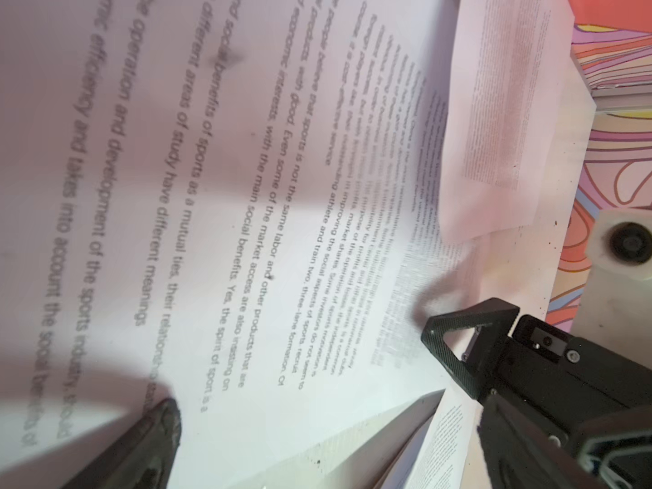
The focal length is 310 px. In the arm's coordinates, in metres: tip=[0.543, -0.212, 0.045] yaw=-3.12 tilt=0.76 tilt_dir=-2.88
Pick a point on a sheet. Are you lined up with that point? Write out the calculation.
Sheet: pixel (512, 44)
Going straight down, the gripper lands at: (259, 365)
Error right in the image ≈ 0.222 m
Error up in the image ≈ 0.143 m
Image right, in the arm's axes = (cos(yaw), sin(yaw)) = (cos(-3.12), sin(-3.12)) = (-1.000, -0.022)
Image up, in the arm's axes = (-sin(yaw), cos(yaw)) = (0.022, -1.000)
Move = error right * image right + error up * image up = 0.222 * (-1.000, -0.022) + 0.143 * (0.022, -1.000) = (-0.219, -0.148) m
Target = tip + move = (0.543, -0.212) + (-0.219, -0.148) = (0.324, -0.360) m
Length of the move = sqrt((-0.219)^2 + (-0.148)^2) = 0.264 m
Lined up (within 0.02 m)? 0.264 >= 0.02, so no
